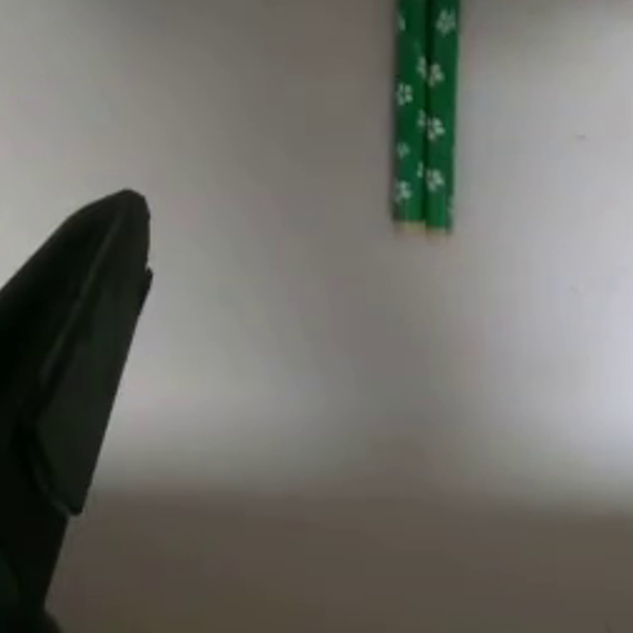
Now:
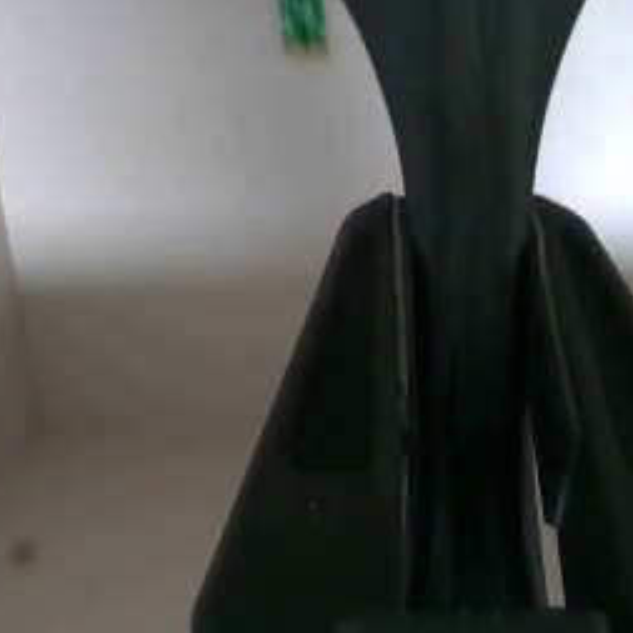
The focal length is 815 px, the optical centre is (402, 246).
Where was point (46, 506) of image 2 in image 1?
out of view
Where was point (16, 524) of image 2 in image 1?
out of view
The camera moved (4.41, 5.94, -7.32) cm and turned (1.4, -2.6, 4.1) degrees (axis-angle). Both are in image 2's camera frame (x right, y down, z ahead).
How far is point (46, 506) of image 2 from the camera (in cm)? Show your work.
Same point in image 1: out of view, so can't triangulate
Depth by eye ≈ 27.6 cm
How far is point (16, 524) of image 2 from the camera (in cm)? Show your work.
Same point in image 1: out of view, so can't triangulate
Depth by eye ≈ 26.8 cm
